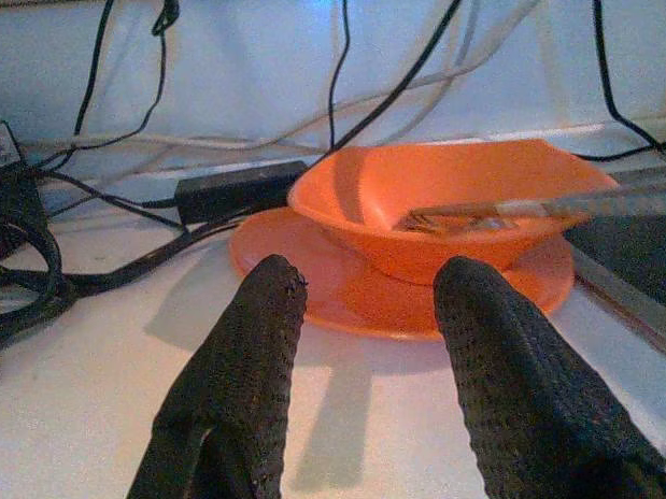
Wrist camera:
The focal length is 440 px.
Between point 327,103 and the matching orange plate at pixel 399,287, the distance is 24.4 cm.
The camera depth at point 184,63 is 40.8 cm.
Seen from the camera, the matching orange plate at pixel 399,287 lies at a depth of 25.9 cm.
From the viewpoint of this photo, point 327,103 is 43.1 cm away.
